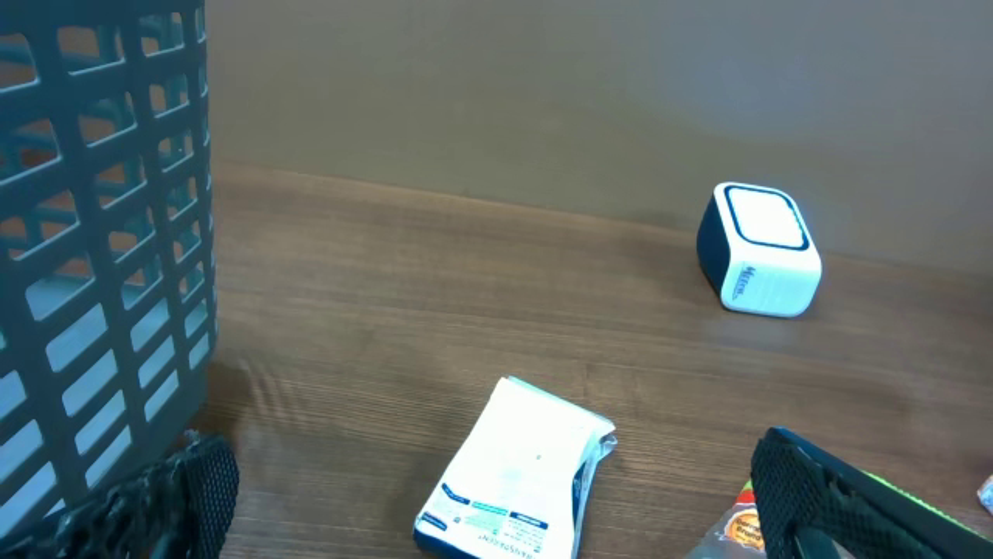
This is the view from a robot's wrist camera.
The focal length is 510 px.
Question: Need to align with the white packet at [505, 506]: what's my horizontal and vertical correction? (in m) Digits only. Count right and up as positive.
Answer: +0.004, -0.139

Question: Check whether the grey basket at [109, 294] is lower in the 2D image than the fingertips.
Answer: no

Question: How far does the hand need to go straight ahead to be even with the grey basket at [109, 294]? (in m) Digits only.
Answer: 0.095

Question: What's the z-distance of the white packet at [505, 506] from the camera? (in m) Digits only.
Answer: 0.251

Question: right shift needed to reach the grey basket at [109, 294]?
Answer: no

